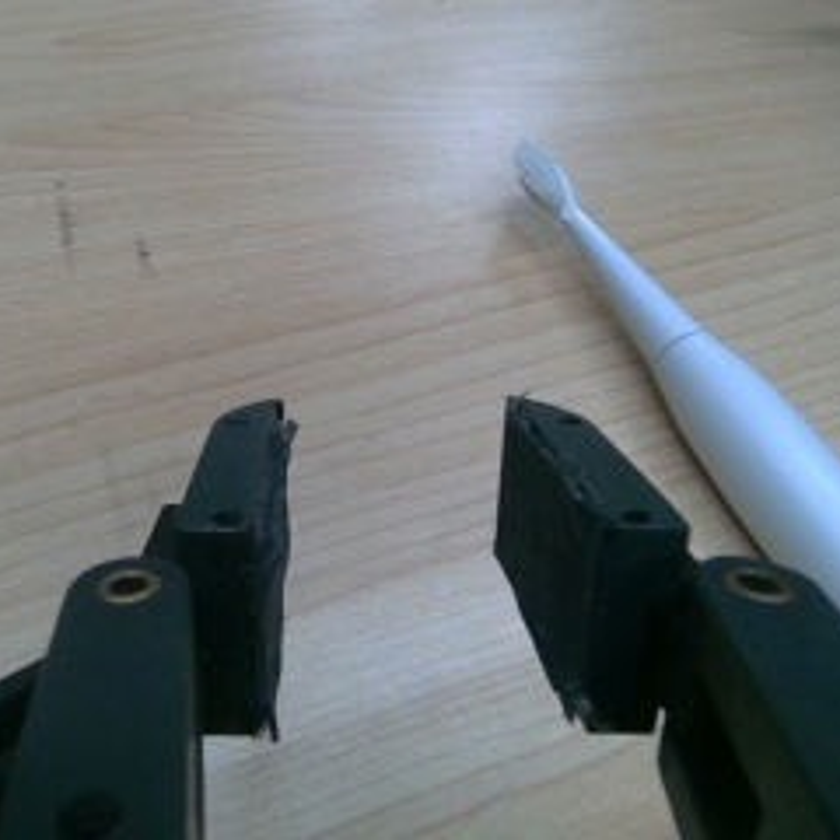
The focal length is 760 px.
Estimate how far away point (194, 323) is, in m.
0.21
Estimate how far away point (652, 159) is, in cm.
26.1
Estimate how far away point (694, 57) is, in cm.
29.9
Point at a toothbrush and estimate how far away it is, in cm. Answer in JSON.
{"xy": [729, 404], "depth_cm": 18.1}
